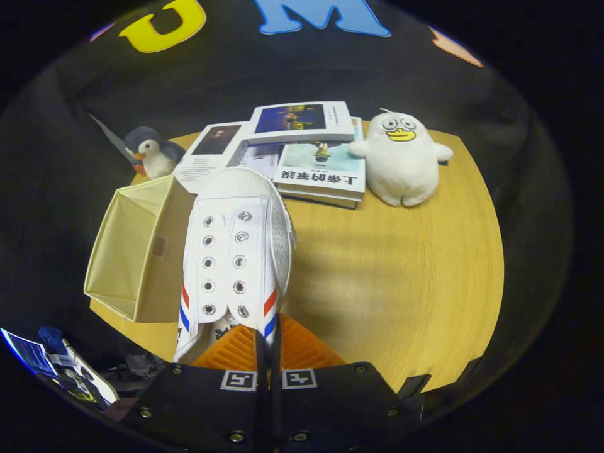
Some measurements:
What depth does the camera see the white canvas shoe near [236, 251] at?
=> ~0.122 metres
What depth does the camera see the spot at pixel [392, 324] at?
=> ~0.296 metres
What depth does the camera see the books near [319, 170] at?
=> ~0.365 metres
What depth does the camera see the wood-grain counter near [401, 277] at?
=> ~0.333 metres
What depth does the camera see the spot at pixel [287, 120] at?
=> ~0.412 metres
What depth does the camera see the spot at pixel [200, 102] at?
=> ~0.536 metres
